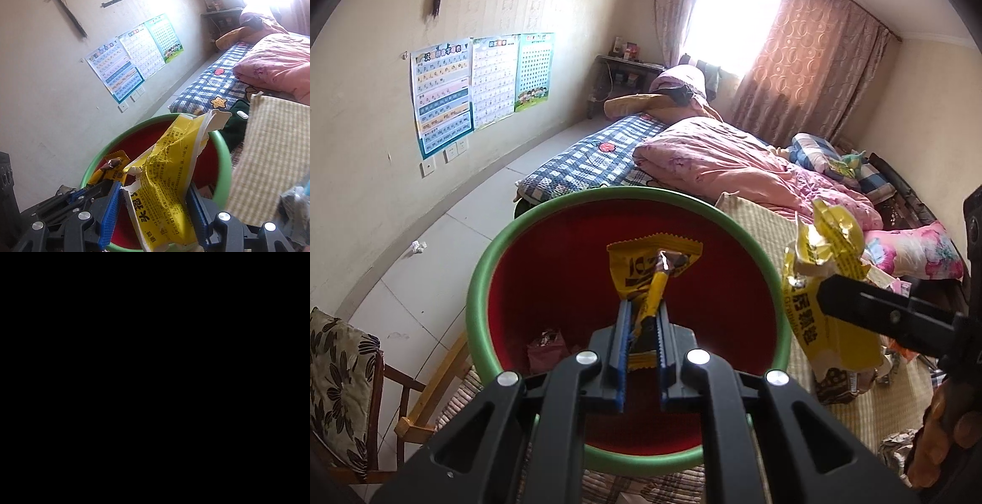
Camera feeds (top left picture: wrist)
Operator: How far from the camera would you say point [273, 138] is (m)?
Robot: Around 0.211 metres.
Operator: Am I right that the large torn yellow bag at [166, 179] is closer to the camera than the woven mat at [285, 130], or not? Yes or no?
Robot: Yes.
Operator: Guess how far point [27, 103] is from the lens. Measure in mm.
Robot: Around 990 millimetres.
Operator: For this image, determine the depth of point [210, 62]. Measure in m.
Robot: Around 2.196 metres.
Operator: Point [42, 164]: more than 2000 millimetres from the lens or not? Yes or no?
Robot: No.
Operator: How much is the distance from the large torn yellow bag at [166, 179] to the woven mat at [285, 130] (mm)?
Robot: Around 239 millimetres.
